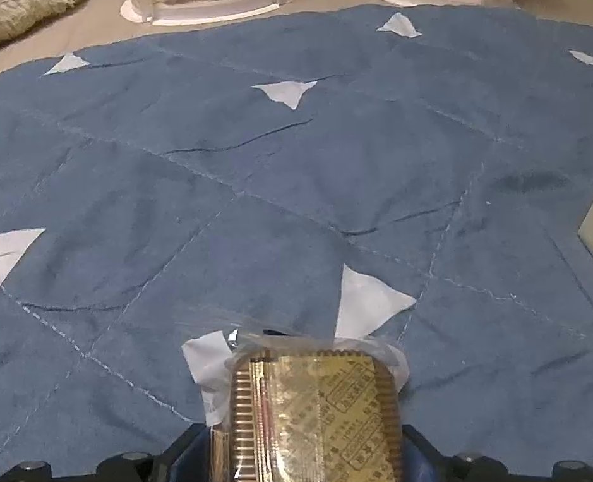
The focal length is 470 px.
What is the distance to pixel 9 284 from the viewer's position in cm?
17.7

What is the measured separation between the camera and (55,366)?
0.156 metres

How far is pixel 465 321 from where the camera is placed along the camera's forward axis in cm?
17.8

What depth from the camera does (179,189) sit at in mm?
222

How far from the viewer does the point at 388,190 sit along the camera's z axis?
0.734 feet

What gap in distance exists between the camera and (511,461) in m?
0.139

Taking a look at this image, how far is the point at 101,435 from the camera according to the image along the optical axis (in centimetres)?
14.0

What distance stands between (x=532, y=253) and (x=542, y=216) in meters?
0.027

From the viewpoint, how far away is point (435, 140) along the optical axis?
0.248 m

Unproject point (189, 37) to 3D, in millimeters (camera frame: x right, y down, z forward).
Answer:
(-82, -161, 338)

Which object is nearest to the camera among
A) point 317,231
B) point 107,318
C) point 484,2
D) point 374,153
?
point 107,318

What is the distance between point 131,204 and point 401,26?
0.262 metres

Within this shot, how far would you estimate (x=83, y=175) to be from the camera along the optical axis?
226 mm

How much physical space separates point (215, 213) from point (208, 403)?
91 mm

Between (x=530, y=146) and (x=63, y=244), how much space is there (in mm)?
251

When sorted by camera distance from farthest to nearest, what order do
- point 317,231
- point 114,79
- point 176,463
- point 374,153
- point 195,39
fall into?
1. point 195,39
2. point 114,79
3. point 374,153
4. point 317,231
5. point 176,463

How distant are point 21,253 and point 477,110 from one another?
0.260m

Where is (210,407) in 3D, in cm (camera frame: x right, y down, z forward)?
(-2.9, 5.6, 15.1)

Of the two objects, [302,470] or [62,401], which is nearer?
[302,470]

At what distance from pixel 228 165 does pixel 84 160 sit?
80 mm

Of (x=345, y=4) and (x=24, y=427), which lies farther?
(x=345, y=4)

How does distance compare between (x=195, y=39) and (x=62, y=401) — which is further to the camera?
(x=195, y=39)

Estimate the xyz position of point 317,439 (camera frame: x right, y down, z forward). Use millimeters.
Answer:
(5, 51, 115)
